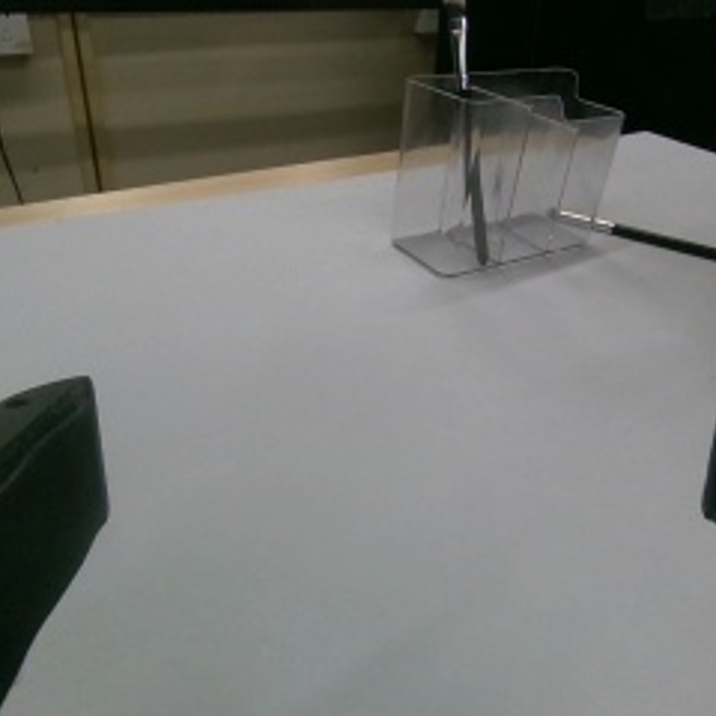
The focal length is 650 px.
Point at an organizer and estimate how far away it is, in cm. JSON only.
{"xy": [508, 141], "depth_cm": 34.4}
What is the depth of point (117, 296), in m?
0.34
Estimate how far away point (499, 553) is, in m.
0.22
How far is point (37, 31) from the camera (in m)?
1.28
